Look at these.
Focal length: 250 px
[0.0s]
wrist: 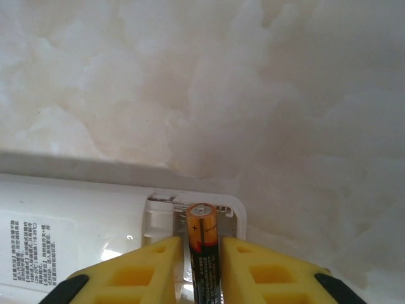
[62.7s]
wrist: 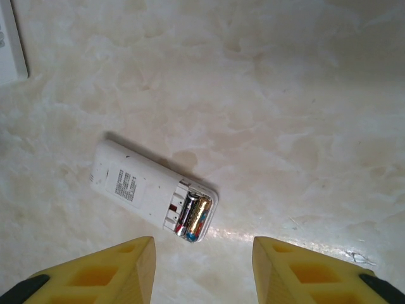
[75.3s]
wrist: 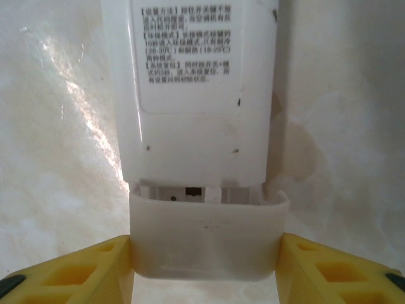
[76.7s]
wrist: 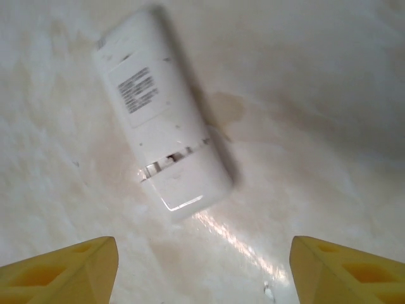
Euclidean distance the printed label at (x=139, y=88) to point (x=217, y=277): 142 millimetres
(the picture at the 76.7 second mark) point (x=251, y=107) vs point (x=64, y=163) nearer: point (x=251, y=107)
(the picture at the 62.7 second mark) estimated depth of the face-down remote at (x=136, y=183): 226 millimetres
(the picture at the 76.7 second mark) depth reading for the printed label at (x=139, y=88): 160 millimetres
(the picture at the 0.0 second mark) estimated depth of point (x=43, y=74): 112 millimetres
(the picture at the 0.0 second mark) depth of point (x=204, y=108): 97 millimetres
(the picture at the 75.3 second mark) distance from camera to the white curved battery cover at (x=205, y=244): 84 millimetres
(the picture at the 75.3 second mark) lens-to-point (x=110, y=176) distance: 108 millimetres
